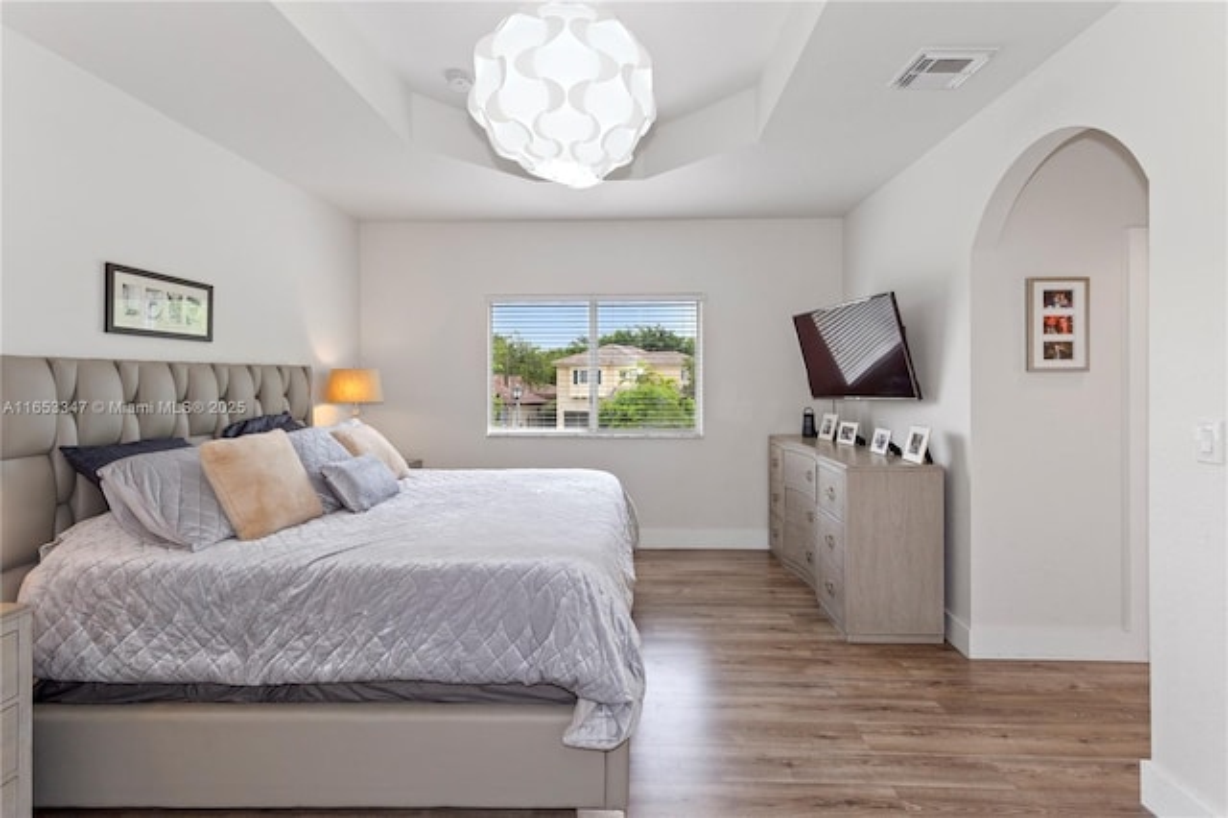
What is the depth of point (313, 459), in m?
2.950
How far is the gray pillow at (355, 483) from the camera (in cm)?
287.7
